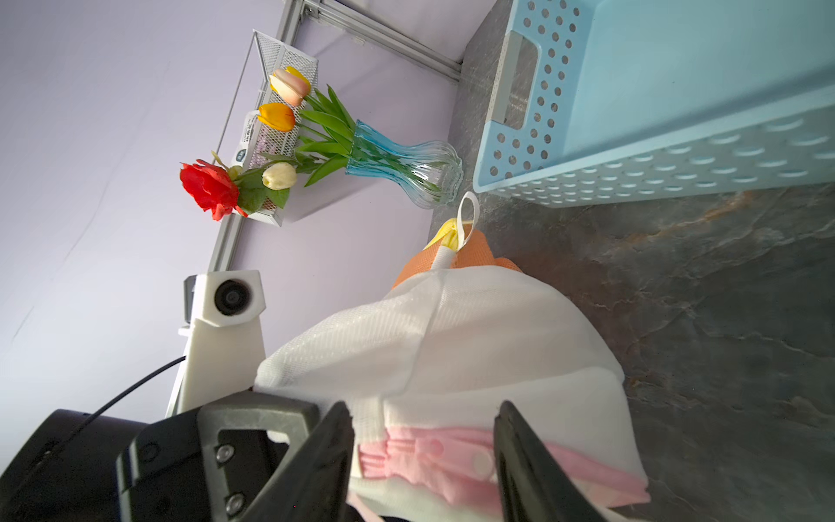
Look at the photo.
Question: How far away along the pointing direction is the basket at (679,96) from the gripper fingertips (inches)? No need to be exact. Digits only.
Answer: 6

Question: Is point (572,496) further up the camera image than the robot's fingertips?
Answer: no

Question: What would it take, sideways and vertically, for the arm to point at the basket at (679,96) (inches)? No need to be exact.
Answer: right: 7 / up: 3

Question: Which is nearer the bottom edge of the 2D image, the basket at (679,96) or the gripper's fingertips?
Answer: the gripper's fingertips

